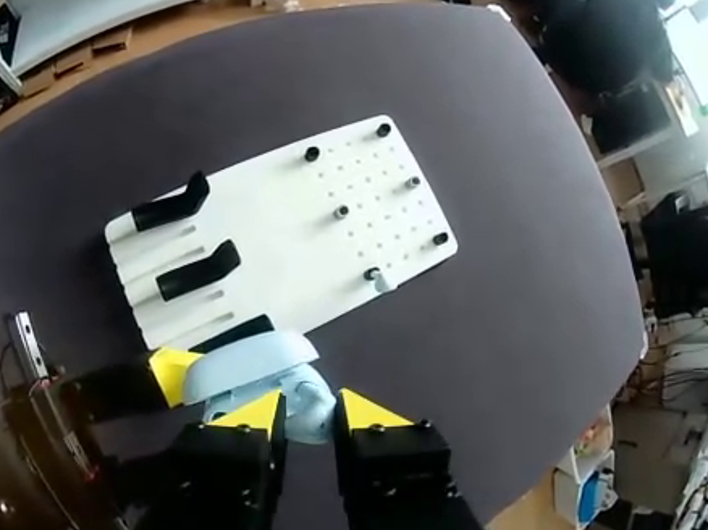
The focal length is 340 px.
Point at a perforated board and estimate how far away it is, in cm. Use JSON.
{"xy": [306, 257], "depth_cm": 29.0}
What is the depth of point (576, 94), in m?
1.490
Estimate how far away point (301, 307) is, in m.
0.285
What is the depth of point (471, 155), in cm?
35.0
